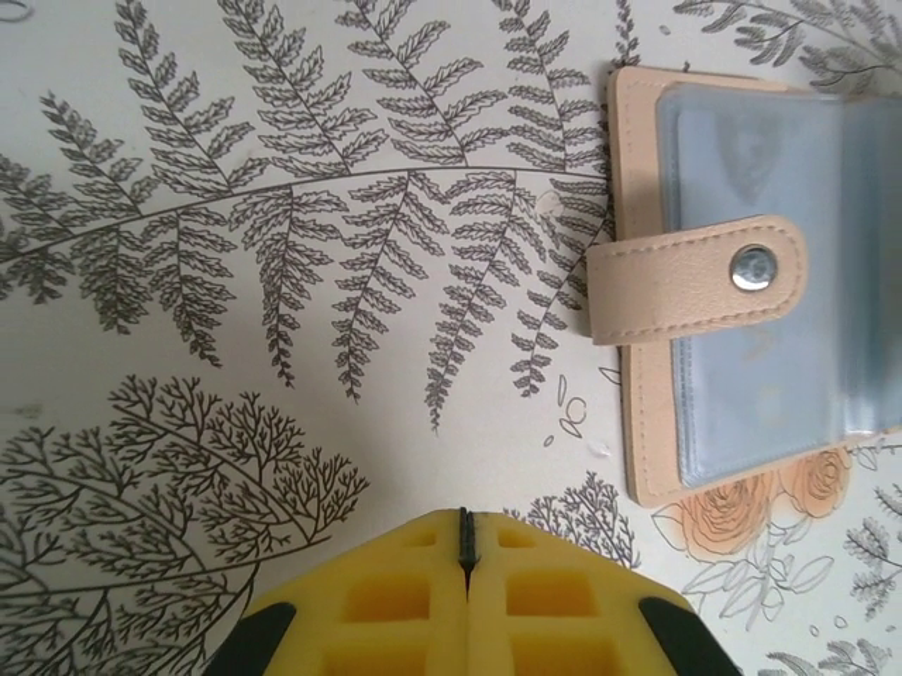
Project the fingertip-to-tan strap vector onto the approach axis: how long is it? Reply in plain English.
Along the gripper's pointing direction, the tan strap lies ahead of the fingertips by 35 mm.
Quick one: gripper-relative move to the card holder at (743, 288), all three components? Reply in plain English.
Relative to the jaws and in their own frame, the card holder is 56 mm right, 33 mm up and 34 mm forward.
How far left/right must the TCP travel to sit in line with the tan strap? Reply in plain English.
The left/right gap between the gripper fingers and the tan strap measures 39 mm right.
What's the gripper-frame vertical offset between the gripper's line and the tan strap? Reply in plain English.
In the eye-in-hand camera, the up/down gap between the gripper's aim and the tan strap is 33 mm up.
